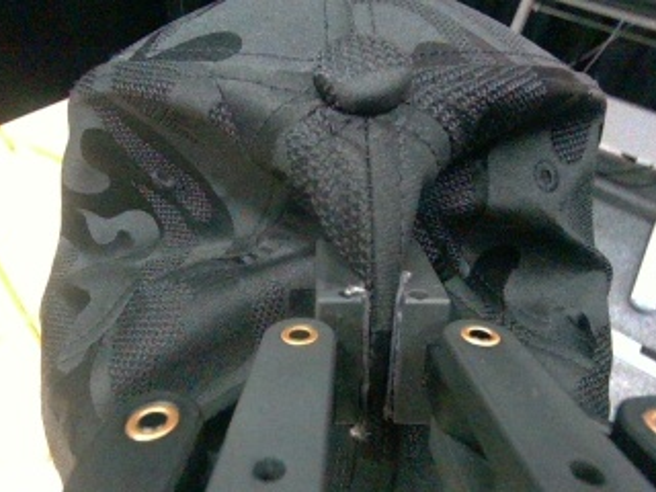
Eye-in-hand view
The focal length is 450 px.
**the depth at the black cap at x=337, y=185?**
Approximately 89 mm.

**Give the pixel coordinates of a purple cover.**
There isn't a purple cover in this view.

